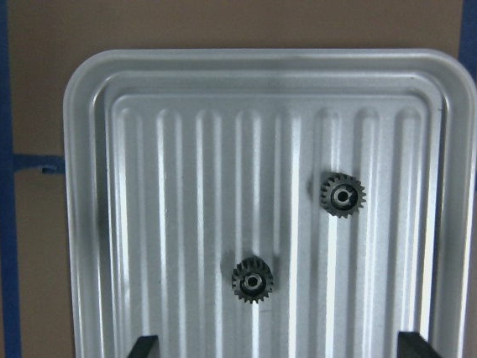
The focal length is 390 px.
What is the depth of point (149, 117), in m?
0.203
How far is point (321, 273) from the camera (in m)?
0.207
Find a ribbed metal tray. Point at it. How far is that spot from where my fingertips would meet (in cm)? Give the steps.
Where the fingertips would meet: pixel (275, 343), depth ≈ 16.0 cm
Ribbed metal tray: pixel (94, 210), depth ≈ 21.0 cm
Ahead = object depth - fingertip depth = 21.0 - 16.0 = 5.0 cm
Right of the fingertips ≈ -9.4 cm
Down from the fingertips ≈ -5.4 cm
Total distance = √(ahead² + right² + down²) = √(5.0² + (-9.4)² + (-5.4)²) = 11.9 cm
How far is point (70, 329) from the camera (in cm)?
22.0
